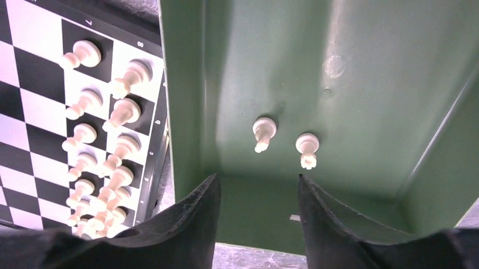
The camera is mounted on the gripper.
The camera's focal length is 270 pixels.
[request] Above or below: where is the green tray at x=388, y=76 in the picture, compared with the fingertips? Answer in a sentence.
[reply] In the picture, the green tray at x=388, y=76 is above the fingertips.
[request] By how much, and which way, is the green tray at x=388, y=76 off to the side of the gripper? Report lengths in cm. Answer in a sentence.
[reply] Seen from the wrist camera, the green tray at x=388, y=76 is offset from the fingertips by 8.6 centimetres to the right.
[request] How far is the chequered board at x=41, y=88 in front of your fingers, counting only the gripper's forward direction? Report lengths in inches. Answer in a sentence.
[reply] The approach depth from the fingertips to the chequered board at x=41, y=88 is about 2.9 inches.
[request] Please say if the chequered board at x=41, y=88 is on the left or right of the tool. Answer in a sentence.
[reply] Measured against the claw, the chequered board at x=41, y=88 lies left.
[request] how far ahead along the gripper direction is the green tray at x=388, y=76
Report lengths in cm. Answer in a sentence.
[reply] Along the gripper's pointing direction, the green tray at x=388, y=76 lies ahead of the fingertips by 6.7 centimetres.
